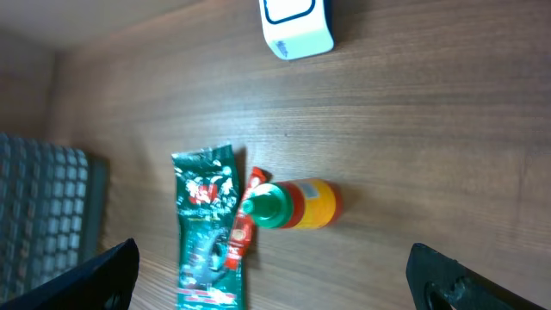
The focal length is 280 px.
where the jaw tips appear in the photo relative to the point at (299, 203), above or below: Below.
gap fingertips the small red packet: 33.3 cm.
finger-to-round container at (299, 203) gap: 18.1 cm.
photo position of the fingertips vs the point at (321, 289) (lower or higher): Higher.
